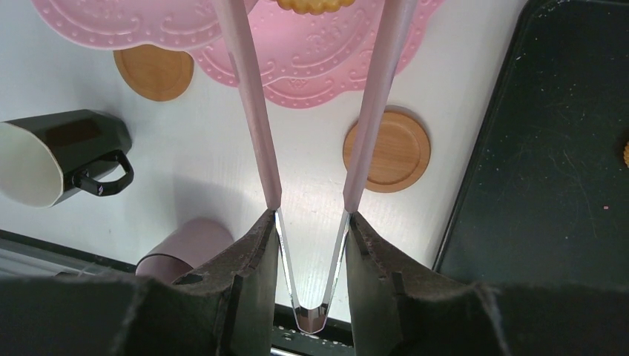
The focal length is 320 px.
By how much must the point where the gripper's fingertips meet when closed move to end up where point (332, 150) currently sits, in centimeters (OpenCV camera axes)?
(1.8, -4.7, 19.8)

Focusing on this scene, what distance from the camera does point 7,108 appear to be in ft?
1.301

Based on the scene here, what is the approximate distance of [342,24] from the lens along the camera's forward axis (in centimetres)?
19.2

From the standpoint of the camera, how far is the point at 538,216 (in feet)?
1.109

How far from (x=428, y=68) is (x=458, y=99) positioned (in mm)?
42

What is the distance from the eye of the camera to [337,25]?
0.634 ft

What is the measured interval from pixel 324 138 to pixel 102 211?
1.081 ft

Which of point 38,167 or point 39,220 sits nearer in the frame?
point 38,167

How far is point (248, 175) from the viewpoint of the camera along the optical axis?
1.237 ft

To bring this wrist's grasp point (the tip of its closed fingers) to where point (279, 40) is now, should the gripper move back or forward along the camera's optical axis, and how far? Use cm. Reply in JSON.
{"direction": "forward", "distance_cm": 5.8}

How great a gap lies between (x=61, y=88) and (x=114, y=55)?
92mm

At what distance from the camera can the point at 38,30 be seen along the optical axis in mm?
350

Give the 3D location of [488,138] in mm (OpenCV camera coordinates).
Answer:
(166, -39, 309)

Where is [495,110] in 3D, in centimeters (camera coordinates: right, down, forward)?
(16.6, -6.4, 29.6)

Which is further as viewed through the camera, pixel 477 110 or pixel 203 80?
pixel 203 80

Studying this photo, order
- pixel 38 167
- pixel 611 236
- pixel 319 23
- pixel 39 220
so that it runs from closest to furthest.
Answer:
pixel 319 23
pixel 38 167
pixel 611 236
pixel 39 220

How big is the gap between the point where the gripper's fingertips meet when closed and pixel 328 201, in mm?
224

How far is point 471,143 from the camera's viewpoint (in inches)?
12.63

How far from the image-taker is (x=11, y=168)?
0.293m

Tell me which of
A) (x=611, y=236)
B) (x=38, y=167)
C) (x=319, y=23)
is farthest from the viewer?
(x=611, y=236)

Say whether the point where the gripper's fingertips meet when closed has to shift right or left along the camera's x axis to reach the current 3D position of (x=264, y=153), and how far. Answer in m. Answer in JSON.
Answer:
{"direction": "left", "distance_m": 0.018}

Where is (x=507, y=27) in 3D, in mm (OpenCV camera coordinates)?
(167, -133, 277)

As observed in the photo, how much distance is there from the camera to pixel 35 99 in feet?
1.262

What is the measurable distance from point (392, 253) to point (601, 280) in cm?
40.4

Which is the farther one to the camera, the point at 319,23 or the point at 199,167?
the point at 199,167

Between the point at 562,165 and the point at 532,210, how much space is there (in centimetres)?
5.4

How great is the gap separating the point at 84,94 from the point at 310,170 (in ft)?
0.921
